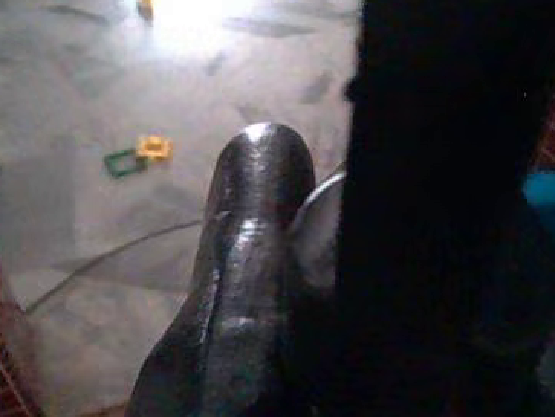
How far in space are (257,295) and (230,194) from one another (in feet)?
0.077

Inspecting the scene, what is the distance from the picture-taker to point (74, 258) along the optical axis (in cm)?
113.9

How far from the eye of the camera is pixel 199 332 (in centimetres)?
6.4

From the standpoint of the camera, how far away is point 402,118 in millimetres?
59

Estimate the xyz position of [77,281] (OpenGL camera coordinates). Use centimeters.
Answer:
(-34.1, -12.5, -110.2)

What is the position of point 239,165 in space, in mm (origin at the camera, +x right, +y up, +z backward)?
(-5, 6, -91)

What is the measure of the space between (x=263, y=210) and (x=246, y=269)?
0.012 meters

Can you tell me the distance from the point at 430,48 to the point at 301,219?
0.066ft

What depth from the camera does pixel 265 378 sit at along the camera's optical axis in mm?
61

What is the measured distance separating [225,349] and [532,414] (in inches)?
1.22

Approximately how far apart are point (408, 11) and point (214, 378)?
1.53 inches

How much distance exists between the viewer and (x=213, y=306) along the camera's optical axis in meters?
0.066

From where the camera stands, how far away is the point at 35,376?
94.7 cm

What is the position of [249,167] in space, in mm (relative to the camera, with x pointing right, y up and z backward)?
(-4, 6, -88)

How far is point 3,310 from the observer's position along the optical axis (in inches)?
32.91

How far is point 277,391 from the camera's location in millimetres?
61

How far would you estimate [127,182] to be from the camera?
1283 millimetres
